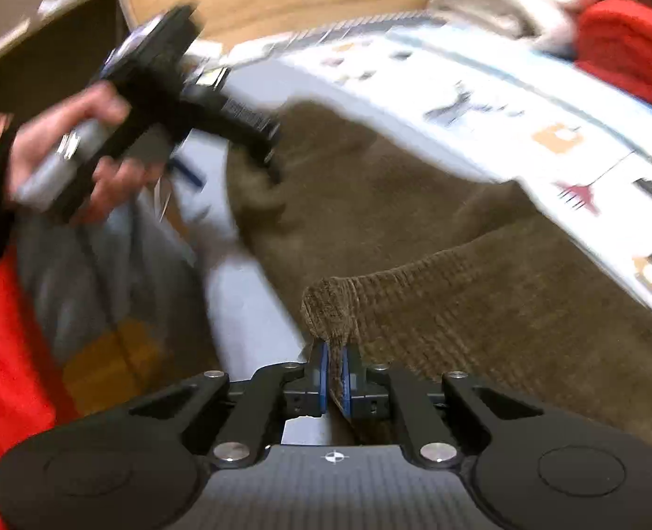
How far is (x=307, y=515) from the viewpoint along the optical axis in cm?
4.2

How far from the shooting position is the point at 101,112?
0.21 m

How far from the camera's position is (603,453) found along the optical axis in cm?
4.4

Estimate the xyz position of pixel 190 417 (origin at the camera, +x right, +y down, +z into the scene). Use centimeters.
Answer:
(-2.9, 3.2, 6.6)

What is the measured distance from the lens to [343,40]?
32.17 inches

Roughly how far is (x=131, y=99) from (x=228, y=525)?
0.944ft

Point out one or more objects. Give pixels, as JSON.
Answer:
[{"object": "corduroy", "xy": [334, 314]}]

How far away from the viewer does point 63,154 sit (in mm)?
199

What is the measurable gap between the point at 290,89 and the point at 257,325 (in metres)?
0.51

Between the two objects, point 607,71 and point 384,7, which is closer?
point 607,71

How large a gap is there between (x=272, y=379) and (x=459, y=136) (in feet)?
1.44

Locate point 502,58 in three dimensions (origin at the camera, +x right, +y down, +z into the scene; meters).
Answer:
(0.393, -0.469, 0.618)

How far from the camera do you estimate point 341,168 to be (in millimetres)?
370

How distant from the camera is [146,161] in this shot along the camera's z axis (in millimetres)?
256

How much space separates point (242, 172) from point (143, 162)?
0.483 feet

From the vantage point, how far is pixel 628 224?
284 mm

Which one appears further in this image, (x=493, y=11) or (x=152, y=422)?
(x=493, y=11)

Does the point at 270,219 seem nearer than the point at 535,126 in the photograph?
Yes
